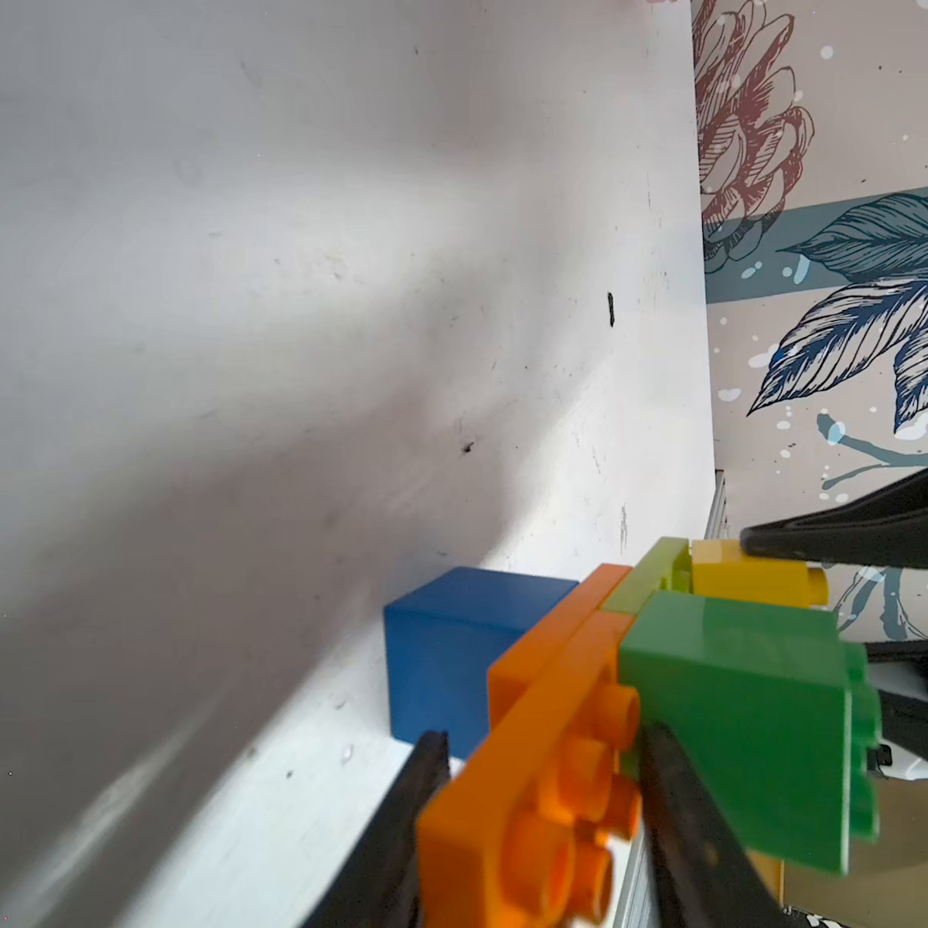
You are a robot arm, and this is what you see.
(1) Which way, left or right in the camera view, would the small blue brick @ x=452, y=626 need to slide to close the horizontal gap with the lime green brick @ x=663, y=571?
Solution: right
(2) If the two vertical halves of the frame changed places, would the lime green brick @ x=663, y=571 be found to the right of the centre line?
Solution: no
